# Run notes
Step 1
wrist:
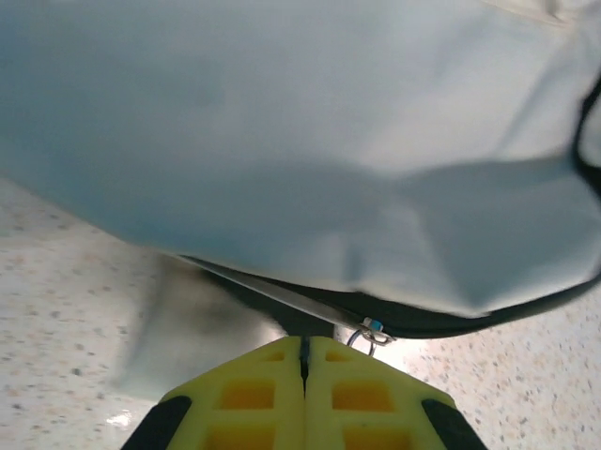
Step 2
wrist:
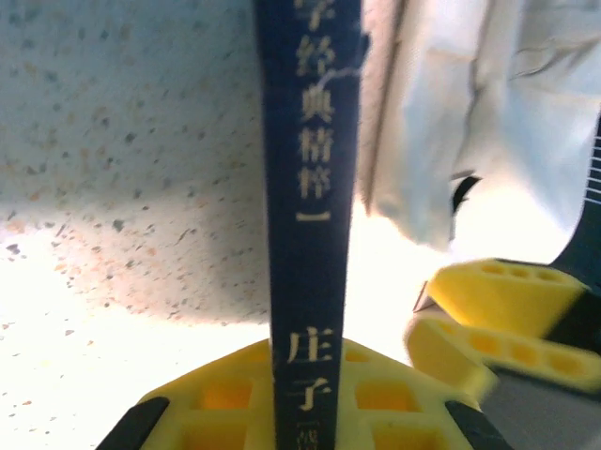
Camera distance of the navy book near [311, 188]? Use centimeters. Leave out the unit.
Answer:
4.2
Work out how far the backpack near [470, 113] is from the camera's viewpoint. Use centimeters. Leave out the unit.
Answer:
20.5
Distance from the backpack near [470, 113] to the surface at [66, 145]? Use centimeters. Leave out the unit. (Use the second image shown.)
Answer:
19.6
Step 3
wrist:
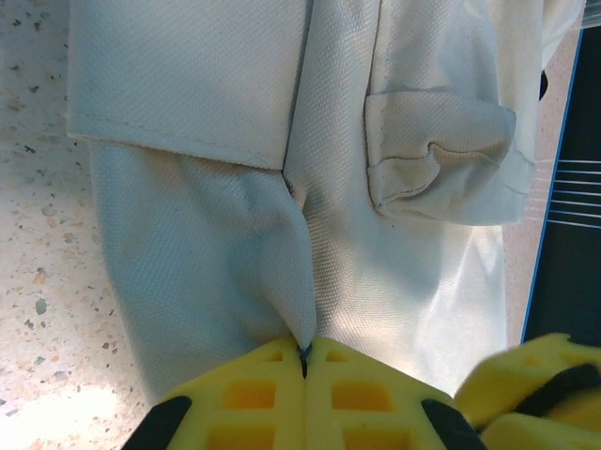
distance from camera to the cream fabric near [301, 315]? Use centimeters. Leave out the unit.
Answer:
8.4
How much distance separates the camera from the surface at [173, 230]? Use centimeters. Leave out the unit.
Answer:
9.1
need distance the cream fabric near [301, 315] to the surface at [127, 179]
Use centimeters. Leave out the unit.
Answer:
5.1
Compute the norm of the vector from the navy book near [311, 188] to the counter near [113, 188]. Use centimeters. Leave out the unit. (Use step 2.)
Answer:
9.3
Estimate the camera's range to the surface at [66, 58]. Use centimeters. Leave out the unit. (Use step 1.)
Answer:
15.3
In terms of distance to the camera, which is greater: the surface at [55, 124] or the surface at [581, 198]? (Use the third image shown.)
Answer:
surface at [581, 198]
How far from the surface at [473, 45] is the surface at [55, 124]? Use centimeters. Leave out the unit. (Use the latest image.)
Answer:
14.0
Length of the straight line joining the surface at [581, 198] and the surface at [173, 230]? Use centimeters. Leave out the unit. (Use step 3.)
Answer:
76.4
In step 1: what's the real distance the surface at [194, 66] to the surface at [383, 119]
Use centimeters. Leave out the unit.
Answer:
9.1
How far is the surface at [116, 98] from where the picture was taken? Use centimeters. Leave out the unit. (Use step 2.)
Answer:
10.3
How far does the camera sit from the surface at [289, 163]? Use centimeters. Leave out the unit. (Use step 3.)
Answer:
9.7
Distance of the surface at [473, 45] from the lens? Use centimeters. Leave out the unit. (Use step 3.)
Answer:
11.8
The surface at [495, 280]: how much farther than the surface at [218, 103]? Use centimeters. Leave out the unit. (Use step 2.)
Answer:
4.8
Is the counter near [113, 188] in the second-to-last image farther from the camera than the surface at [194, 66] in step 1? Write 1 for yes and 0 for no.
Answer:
0
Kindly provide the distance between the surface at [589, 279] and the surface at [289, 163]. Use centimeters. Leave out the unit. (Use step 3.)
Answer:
74.5
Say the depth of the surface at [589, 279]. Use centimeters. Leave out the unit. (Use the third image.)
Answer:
63.0
